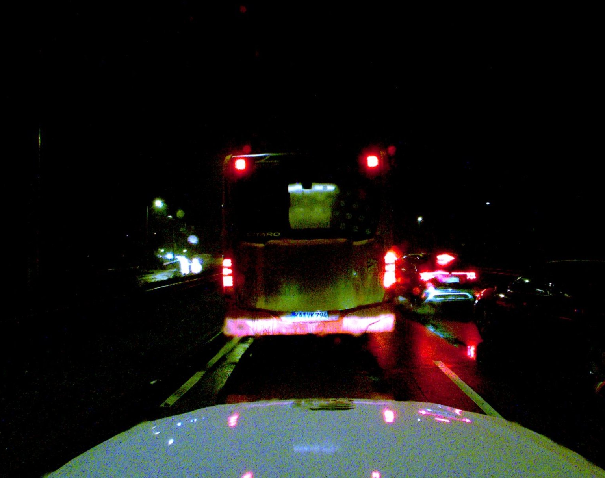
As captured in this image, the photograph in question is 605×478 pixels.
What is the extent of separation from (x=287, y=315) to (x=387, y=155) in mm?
2736

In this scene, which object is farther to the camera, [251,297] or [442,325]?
[442,325]

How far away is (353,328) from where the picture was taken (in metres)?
5.44

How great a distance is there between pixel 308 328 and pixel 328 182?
82.1 inches

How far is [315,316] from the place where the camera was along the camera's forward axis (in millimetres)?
5463

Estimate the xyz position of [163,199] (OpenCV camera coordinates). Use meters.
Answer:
(-23.34, -6.51, 65.40)

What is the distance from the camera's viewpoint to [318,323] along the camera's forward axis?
543 centimetres

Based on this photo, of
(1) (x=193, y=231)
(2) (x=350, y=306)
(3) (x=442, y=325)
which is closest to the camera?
(2) (x=350, y=306)

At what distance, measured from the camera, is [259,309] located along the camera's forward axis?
5497mm

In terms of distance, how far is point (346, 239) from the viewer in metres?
5.48

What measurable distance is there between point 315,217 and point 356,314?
4.93 feet

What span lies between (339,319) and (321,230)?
130cm

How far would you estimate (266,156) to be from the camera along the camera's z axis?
559cm

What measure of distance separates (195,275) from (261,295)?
8456 millimetres

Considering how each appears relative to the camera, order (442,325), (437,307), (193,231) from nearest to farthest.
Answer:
(442,325) < (437,307) < (193,231)

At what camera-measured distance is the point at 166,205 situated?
66040mm

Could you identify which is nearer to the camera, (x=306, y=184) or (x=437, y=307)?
(x=306, y=184)

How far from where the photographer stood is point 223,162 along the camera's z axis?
5.63 m

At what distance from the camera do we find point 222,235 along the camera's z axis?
5.49m

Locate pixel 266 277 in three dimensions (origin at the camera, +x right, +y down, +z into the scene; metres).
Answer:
(-0.51, 0.56, 5.50)

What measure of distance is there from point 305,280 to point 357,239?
0.96m

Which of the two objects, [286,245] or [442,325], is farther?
[442,325]

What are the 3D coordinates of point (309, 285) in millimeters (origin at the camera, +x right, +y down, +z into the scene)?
(98, 657, 5475)
